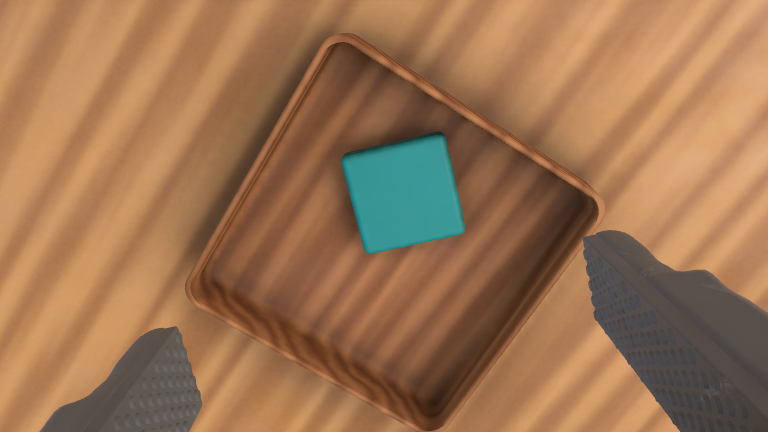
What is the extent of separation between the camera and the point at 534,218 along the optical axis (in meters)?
0.33

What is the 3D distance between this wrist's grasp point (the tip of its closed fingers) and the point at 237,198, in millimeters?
140

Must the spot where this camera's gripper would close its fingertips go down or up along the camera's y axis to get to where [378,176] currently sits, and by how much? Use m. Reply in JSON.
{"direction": "up", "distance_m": 0.046}

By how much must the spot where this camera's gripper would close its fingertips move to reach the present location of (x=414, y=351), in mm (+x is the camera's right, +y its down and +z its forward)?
(15, 40, 166)

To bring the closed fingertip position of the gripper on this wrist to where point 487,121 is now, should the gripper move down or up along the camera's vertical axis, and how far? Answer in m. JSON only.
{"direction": "up", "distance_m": 0.068}

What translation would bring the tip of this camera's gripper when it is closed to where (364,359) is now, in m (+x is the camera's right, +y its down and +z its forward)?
(-0.011, 0.044, 0.168)

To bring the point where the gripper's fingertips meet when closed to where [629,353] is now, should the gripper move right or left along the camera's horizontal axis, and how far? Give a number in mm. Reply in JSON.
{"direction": "right", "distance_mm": 54}

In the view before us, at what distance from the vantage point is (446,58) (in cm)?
31.1

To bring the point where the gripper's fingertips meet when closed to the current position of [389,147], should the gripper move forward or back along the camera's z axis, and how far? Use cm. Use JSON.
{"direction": "forward", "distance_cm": 12.5}

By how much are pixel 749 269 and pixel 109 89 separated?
313 mm

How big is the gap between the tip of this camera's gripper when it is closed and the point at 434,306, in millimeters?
161

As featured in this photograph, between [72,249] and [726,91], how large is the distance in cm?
31.7

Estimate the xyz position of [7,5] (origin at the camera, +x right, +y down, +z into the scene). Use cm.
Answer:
(-16.9, -9.4, 31.3)

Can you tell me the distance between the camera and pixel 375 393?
0.34 metres

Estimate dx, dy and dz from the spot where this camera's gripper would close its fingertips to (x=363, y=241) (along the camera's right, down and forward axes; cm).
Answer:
(-1.0, -1.6, 13.8)

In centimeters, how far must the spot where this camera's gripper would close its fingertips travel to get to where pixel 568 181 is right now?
14.2

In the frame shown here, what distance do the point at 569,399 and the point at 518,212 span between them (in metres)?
0.10

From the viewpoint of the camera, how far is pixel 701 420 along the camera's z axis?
0.382ft

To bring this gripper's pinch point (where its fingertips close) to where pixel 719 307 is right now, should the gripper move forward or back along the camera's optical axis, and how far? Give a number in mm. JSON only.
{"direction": "back", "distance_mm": 62}

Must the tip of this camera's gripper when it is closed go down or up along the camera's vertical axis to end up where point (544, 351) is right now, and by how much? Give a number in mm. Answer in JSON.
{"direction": "down", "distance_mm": 40}
